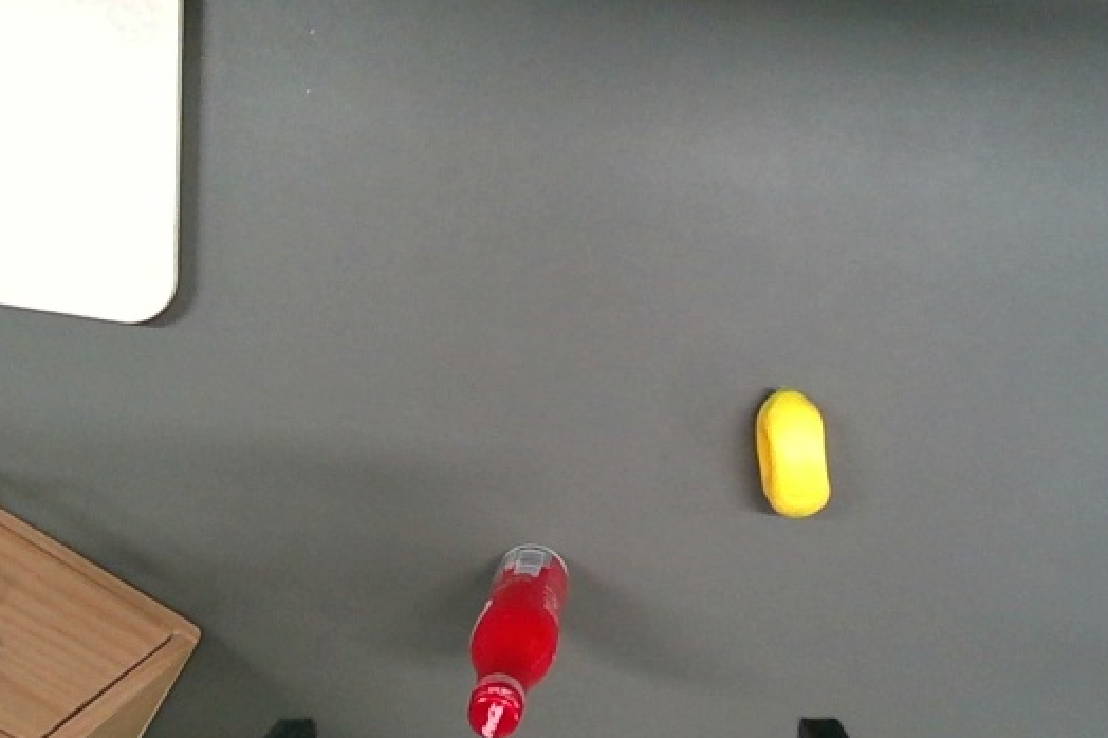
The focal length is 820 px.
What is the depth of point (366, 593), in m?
0.60
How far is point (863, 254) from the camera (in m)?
0.54
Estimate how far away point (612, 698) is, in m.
0.62
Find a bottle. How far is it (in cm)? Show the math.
Pixel: (516, 629)
Opposite edges: (473, 629), (556, 656)
Span in the image = √((556 - 473)² + (656 - 629)²) = 87 px
True span ≈ 5.2 cm
Depth = focal length × true span / span in the image = 820 × 5.2 / 87 = 49.0 cm
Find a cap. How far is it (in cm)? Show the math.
Pixel: (497, 696)
Opposite edges: (470, 707), (523, 707)
Span in the image = 523 - 470 = 53 px
True span ≈ 2.8 cm
Depth = focal length × true span / span in the image = 820 × 2.8 / 53 = 43.3 cm
